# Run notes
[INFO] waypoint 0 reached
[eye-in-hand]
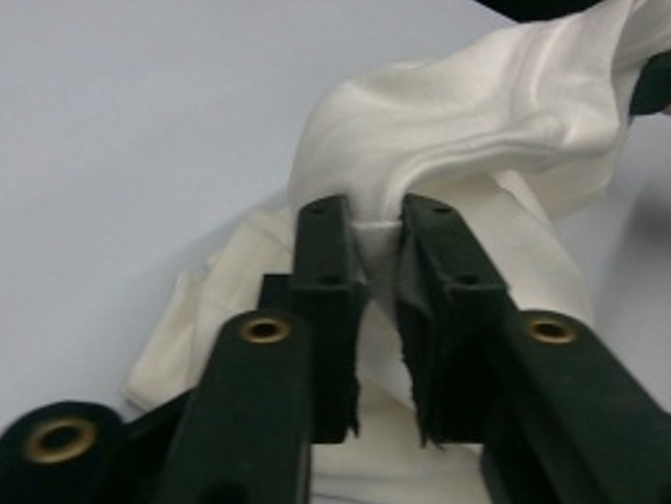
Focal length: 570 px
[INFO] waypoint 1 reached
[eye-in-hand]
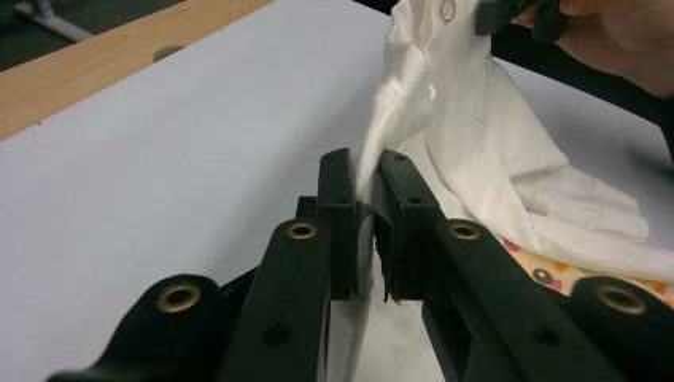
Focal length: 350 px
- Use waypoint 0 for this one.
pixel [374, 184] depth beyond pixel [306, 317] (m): 0.035
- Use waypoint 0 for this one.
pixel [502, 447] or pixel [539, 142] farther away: pixel [539, 142]
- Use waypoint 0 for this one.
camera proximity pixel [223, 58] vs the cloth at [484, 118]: cloth at [484, 118]
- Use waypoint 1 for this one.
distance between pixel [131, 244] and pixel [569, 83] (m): 0.531
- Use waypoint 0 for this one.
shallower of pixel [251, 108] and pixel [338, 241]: pixel [338, 241]
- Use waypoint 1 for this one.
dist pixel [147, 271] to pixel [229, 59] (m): 0.226
